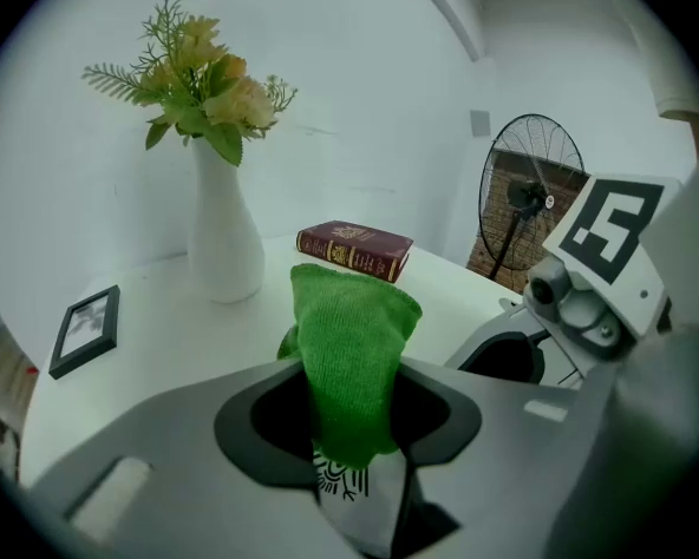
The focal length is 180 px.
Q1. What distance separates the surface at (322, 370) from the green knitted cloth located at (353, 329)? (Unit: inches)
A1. 0.9

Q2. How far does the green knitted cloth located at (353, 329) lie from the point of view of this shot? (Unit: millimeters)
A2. 75

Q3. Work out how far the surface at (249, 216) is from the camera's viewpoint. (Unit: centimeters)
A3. 20.1

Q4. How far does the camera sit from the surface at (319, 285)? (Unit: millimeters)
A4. 90

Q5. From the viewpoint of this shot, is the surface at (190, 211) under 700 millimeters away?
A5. yep

